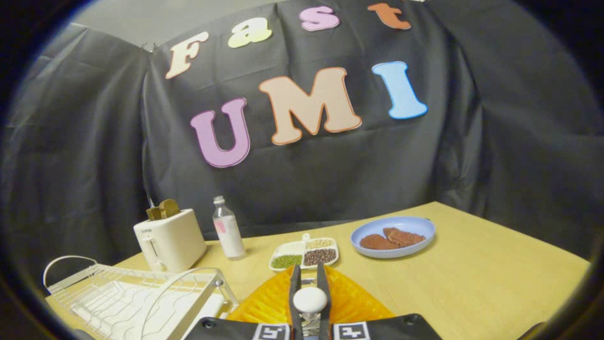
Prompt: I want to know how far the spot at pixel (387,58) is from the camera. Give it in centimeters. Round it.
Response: about 73 centimeters

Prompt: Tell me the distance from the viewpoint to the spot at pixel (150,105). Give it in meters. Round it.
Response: about 0.83 meters

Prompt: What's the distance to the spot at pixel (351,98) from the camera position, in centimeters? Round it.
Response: about 77 centimeters

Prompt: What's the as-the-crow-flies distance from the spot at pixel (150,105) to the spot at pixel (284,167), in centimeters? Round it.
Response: about 82 centimeters

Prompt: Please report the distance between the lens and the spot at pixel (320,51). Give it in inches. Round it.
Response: about 31 inches

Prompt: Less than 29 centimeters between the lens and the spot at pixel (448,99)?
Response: no

